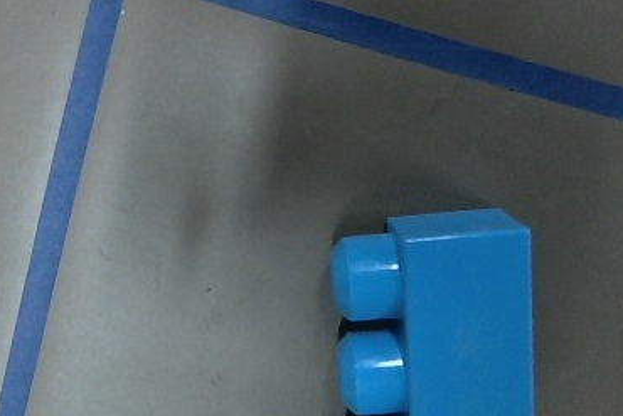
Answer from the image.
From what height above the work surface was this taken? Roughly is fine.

25 cm.

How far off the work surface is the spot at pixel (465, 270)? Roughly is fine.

3 cm.

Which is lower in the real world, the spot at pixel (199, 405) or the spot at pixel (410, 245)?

The spot at pixel (199, 405).

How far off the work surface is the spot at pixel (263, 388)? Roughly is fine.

0 cm.

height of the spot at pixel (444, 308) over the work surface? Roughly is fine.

3 cm.

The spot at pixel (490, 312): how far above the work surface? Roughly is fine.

3 cm.

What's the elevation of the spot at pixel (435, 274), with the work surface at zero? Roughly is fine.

3 cm.

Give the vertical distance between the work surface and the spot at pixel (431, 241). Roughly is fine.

3 cm.

